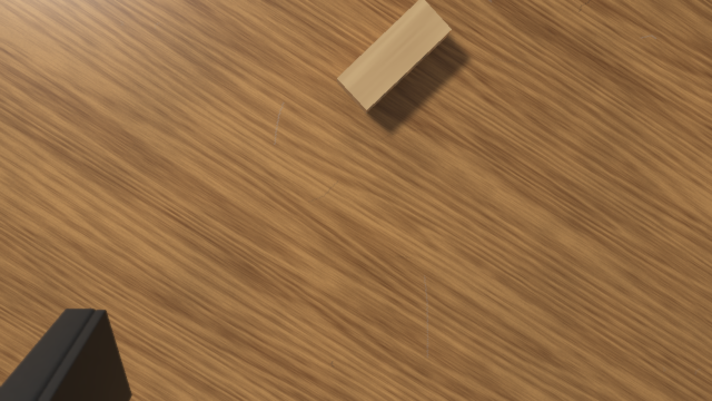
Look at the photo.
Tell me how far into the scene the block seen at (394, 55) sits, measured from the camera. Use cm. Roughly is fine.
~25 cm

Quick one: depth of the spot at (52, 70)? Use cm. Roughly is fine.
~26 cm

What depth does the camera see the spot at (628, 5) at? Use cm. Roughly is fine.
~26 cm

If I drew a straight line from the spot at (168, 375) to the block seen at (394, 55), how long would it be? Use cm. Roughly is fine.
~19 cm

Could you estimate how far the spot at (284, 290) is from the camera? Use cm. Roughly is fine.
~27 cm

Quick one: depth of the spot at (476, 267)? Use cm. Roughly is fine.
~27 cm

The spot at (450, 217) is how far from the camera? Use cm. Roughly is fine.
~27 cm

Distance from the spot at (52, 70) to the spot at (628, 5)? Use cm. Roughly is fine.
~28 cm

